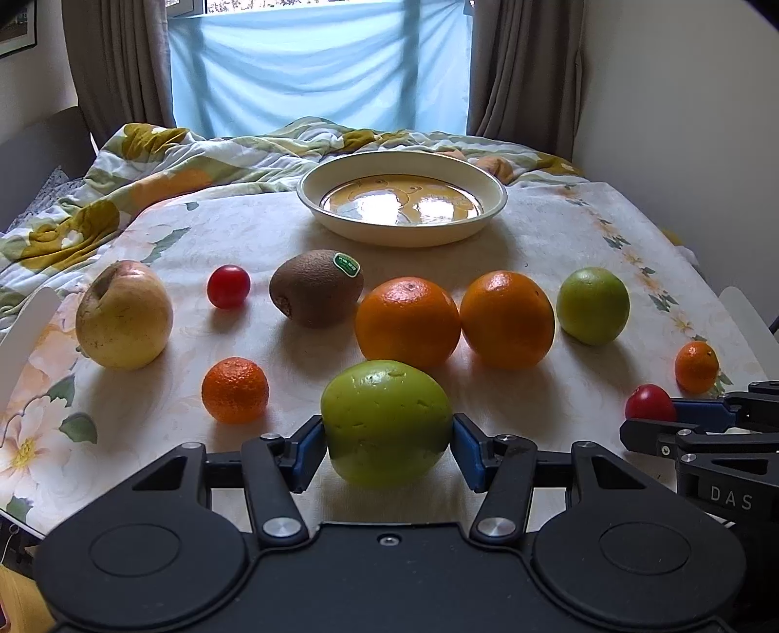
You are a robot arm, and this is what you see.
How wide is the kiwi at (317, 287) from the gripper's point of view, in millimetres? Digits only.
57
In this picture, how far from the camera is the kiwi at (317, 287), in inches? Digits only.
8.0
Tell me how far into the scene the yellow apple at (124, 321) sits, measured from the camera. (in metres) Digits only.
0.165
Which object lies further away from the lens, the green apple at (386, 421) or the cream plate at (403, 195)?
cream plate
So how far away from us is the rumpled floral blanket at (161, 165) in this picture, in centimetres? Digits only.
77.6
